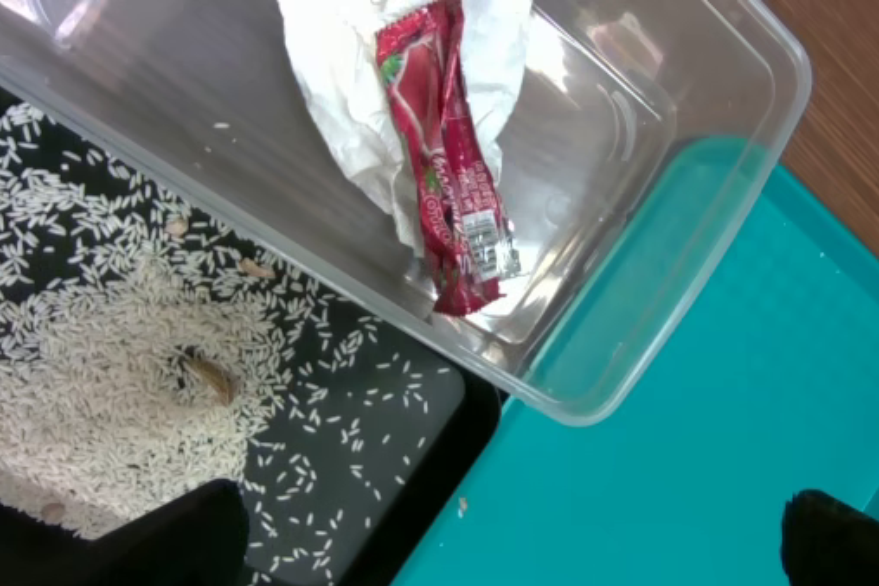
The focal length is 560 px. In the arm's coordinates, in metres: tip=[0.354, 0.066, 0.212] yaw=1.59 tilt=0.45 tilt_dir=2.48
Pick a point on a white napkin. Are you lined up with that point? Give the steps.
White napkin: pixel (333, 26)
Where the gripper would land: (399, 329)
Error right in the image ≈ -0.030 m
Error up in the image ≈ 0.137 m
Image right, in the arm's axes = (cos(yaw), sin(yaw)) = (cos(1.59), sin(1.59)) = (-0.019, 1.000)
Image up, in the arm's axes = (-sin(yaw), cos(yaw)) = (-1.000, -0.019)
Move = error right × image right + error up × image up = -0.030 × (-0.019, 1.000) + 0.137 × (-1.000, -0.019) = (-0.136, -0.033) m
New position = tip + move = (0.354, 0.066) + (-0.136, -0.033) = (0.218, 0.033) m
Distance to move = √((-0.136)² + (-0.033)²) = 0.140 m
Lined up (within 0.02 m)? 0.140 ≥ 0.02, so no
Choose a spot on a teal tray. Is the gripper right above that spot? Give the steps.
Teal tray: pixel (802, 391)
Where the gripper would land: (399, 329)
Error right in the image ≈ 0.267 m
Error up in the image ≈ -0.050 m
Image right, in the arm's axes = (cos(yaw), sin(yaw)) = (cos(1.59), sin(1.59)) = (-0.019, 1.000)
Image up, in the arm's axes = (-sin(yaw), cos(yaw)) = (-1.000, -0.019)
Move = error right × image right + error up × image up = 0.267 × (-0.019, 1.000) + (-0.050) × (-1.000, -0.019) = (0.045, 0.268) m
New position = tip + move = (0.354, 0.066) + (0.045, 0.268) = (0.399, 0.334) m
Distance to move = √(0.045² + 0.268²) = 0.272 m
Lined up (within 0.02 m)? 0.272 ≥ 0.02, so no
